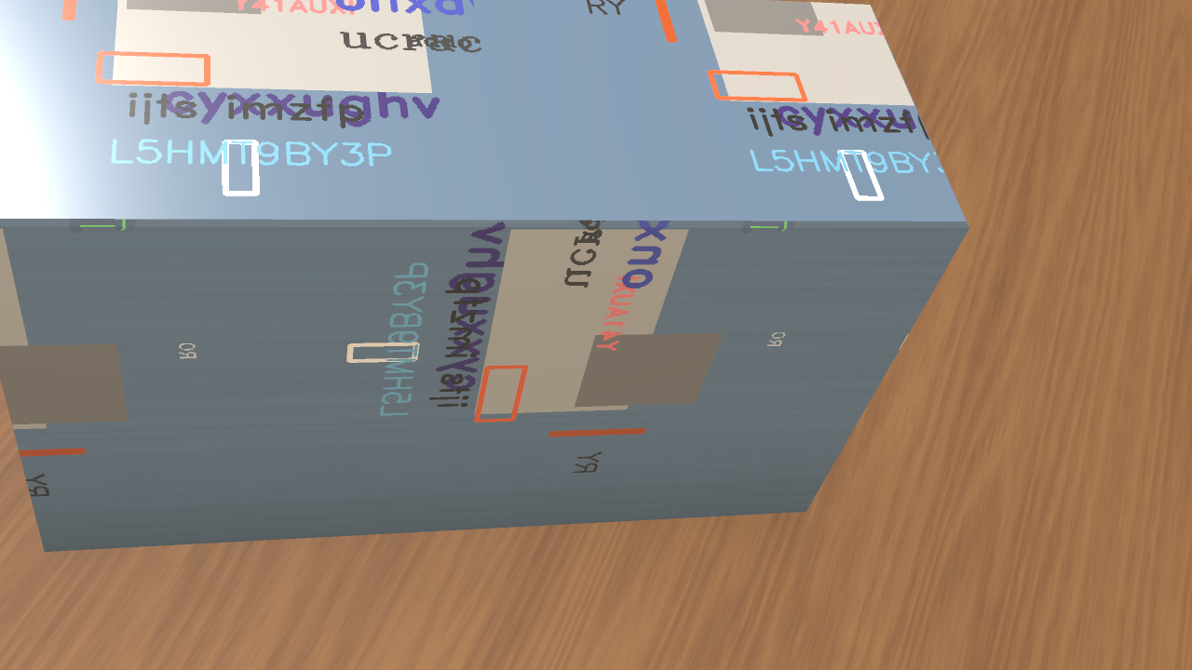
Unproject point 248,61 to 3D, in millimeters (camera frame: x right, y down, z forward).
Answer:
(-58, -46, 229)

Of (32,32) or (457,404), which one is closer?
(32,32)

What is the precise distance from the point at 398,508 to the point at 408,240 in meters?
0.08

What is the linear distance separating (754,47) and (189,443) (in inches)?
5.01

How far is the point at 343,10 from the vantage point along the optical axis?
24.1cm

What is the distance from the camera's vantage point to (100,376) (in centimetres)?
23.0

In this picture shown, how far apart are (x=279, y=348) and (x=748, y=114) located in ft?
0.30

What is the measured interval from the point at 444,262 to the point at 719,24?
7.7 cm

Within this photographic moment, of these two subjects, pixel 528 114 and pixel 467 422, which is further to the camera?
pixel 467 422

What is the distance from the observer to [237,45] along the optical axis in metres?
0.23

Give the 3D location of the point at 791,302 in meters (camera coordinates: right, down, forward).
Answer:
(0.035, -0.006, 0.246)

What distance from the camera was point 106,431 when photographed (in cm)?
24.2

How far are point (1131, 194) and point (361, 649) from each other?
0.26 metres

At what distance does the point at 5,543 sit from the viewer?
0.887 feet

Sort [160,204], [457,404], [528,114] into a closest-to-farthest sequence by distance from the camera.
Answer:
[160,204] → [528,114] → [457,404]

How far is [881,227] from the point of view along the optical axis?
0.23 m

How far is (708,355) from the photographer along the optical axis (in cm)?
25.4

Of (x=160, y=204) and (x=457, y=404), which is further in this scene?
(x=457, y=404)

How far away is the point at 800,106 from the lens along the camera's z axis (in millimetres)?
248

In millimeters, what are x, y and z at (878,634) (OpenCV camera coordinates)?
(61, 64, 294)

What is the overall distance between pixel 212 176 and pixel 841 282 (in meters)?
0.11

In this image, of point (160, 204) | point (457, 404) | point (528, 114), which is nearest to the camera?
point (160, 204)

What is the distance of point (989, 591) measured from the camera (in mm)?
306
